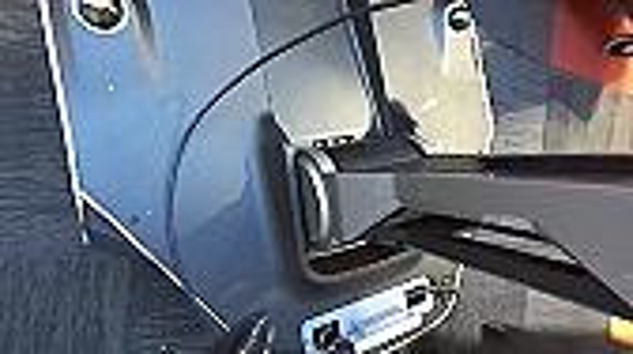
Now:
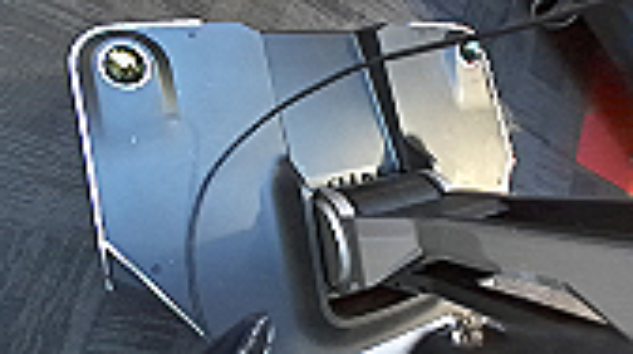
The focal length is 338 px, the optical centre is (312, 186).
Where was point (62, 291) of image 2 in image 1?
[89, 322]
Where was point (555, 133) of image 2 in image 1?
[528, 41]
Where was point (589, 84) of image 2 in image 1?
out of view
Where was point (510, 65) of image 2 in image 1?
out of view
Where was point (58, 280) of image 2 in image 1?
[81, 313]
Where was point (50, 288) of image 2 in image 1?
[77, 322]
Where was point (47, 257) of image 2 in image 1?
[63, 297]
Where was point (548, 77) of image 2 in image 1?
out of view
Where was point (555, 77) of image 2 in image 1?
out of view
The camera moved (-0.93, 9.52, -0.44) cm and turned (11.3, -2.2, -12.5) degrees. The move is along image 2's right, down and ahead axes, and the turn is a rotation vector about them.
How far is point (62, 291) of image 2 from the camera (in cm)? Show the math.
In image 1: (89, 322)
Lens distortion: small
Without the rotation = (89, 322) rotated by (-11.3, 2.2, 12.5) degrees = (56, 345)
Shift in y = 345 - 291 = 54 px
Pixels from centre = 345 - 186 = 159 px
Depth = (focal length · move down - pixels from centre · move ahead) / shift = (338 · 9.52 - 159 · (-0.44)) / 54 = (3217.76 - (-69.96)) / 54 = 3287.72 / 54 = 60.9 cm
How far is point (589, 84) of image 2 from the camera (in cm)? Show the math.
In image 1: out of view, so can't triangulate
Depth ≈ 127.6 cm
